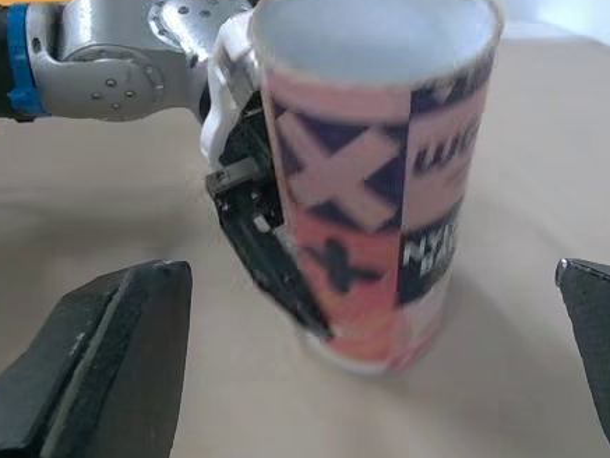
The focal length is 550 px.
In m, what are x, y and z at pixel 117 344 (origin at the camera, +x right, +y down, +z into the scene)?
(-0.023, 0.014, 0.067)

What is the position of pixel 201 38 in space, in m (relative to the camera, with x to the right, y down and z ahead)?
(-0.053, -0.098, 0.280)

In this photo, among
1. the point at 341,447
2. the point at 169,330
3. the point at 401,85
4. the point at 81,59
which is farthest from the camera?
the point at 81,59

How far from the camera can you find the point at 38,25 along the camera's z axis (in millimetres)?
279

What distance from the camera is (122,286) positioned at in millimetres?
78

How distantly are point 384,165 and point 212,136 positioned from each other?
0.104 m

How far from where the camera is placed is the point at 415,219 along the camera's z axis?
181 mm

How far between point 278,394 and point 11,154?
290 mm

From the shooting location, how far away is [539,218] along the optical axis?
1.129ft

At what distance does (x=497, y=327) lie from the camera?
26.3 cm

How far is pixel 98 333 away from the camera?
6.8 centimetres

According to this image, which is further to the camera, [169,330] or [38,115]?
[38,115]

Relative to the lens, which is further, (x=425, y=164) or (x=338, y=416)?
(x=338, y=416)

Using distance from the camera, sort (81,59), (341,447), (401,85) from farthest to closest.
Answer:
(81,59) > (341,447) > (401,85)

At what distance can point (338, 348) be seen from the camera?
233mm

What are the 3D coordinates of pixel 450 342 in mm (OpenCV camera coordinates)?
(68, 53, 254)

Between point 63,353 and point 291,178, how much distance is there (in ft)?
0.412

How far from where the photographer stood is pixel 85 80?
0.285 m

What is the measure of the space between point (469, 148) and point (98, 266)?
0.681 ft

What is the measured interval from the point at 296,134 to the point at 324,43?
2.9 cm

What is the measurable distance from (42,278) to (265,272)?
129mm

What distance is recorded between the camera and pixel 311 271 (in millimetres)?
212

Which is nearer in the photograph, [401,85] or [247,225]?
[401,85]
